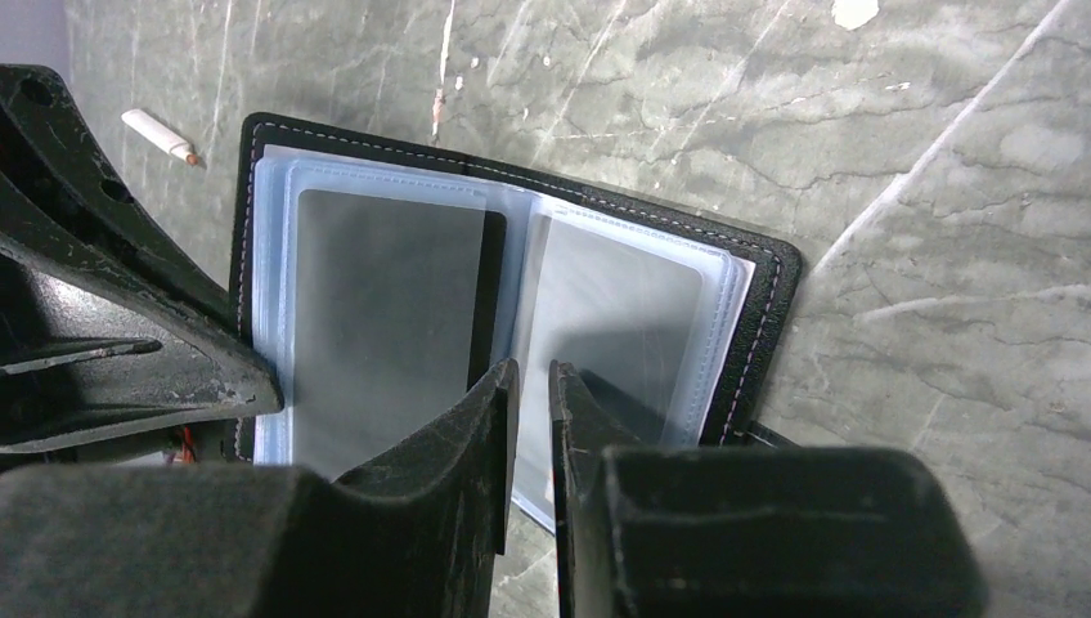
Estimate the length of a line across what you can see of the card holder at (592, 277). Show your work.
Real size: about 13.7 cm
Opposite edges: (232, 280), (757, 394)
Size in pixels = sqrt((757 - 232)^2 + (394 - 280)^2) = 537 px
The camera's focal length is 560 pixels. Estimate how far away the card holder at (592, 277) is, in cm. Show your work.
Distance = focal length * real size / size in pixels = 560 * 13.7 / 537 = 14.3 cm
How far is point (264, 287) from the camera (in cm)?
14.6
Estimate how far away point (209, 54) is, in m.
0.291
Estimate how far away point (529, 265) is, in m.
0.159
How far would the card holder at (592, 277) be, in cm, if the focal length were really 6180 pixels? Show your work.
Distance = focal length * real size / size in pixels = 6180 * 13.7 / 537 = 157.7 cm
